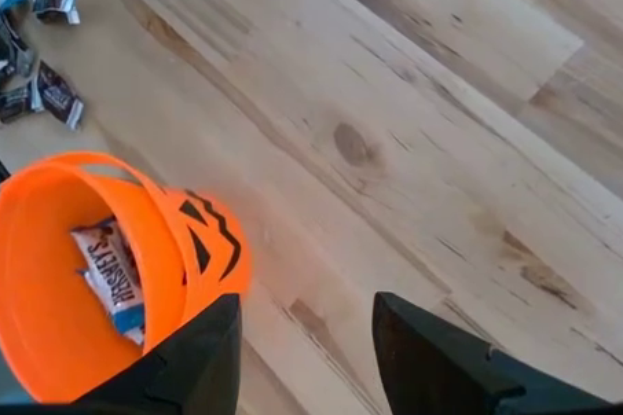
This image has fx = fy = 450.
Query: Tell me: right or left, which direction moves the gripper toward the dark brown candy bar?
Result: left
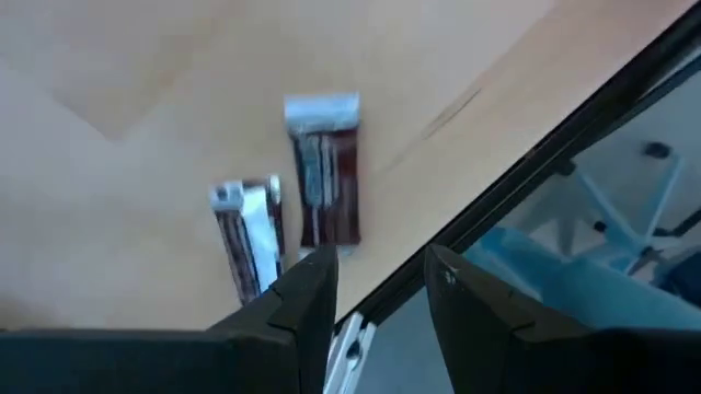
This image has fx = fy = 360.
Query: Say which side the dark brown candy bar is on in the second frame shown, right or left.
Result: left
